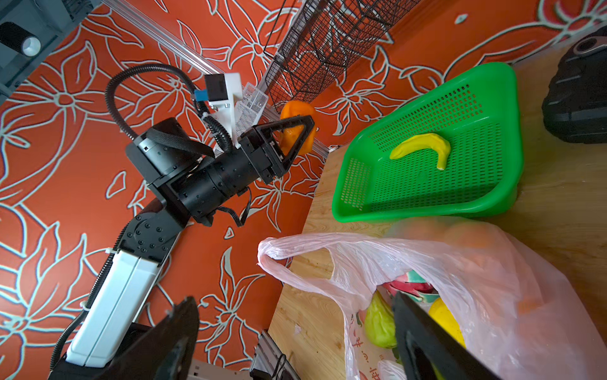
In the frame, is the yellow fruit at 439,312 right or left of the jaws?
a. right
b. left
-> a
is the plastic bag at 513,302 on the left or right of the robot's hand in this shot?
a. left
b. right
-> b
